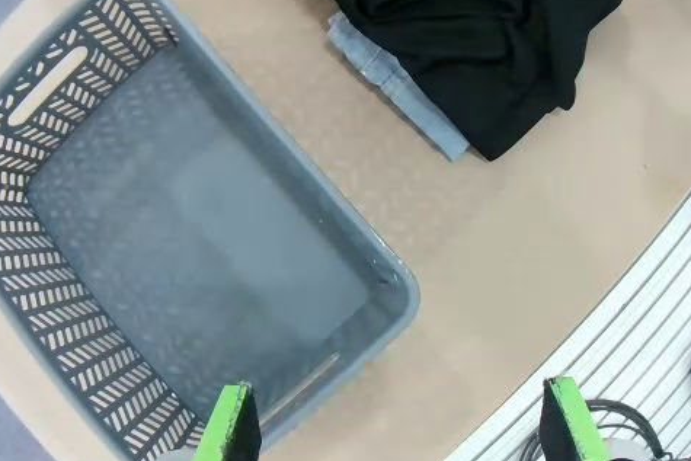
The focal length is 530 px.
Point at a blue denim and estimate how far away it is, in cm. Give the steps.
Pixel: (377, 66)
Edge pixels: (330, 18), (463, 150)
Size in the image = √((463 - 330)² + (150 - 18)²) = 187 px
Physical size ≈ 15.5 cm
Depth = focal length × physical size / size in the image = 530 × 15.5 / 187 = 43.9 cm
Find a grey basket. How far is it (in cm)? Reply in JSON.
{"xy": [173, 255], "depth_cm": 41.1}
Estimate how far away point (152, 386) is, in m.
0.387
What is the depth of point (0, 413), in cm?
120.3
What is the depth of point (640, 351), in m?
0.595
